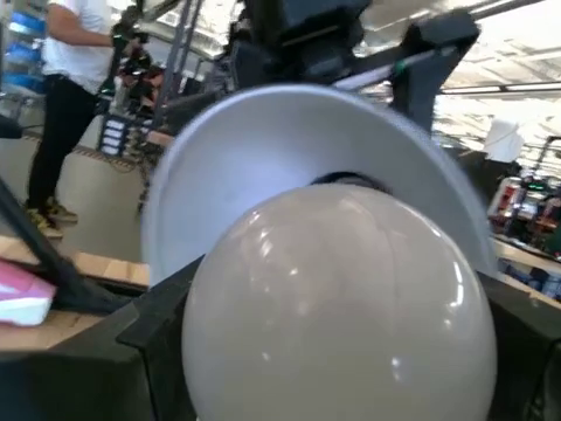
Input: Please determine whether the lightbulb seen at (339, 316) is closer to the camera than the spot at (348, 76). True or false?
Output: true
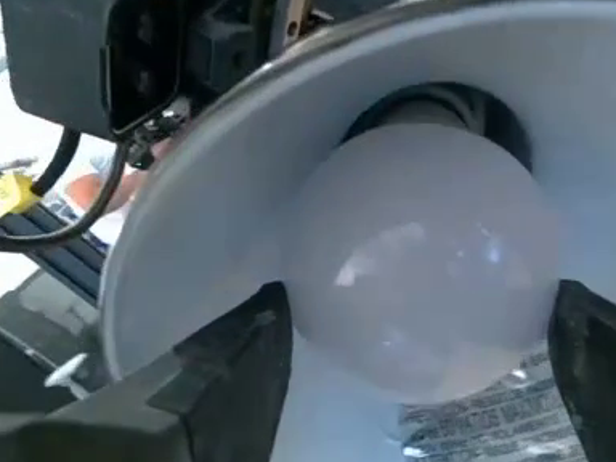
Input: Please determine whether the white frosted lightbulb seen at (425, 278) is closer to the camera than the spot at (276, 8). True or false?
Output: true
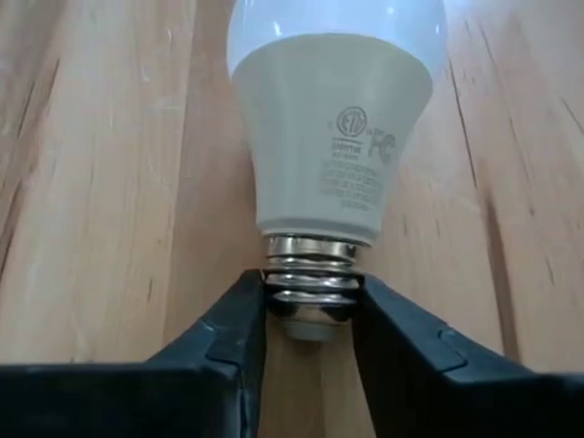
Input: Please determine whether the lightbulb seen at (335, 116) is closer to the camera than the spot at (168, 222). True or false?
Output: true
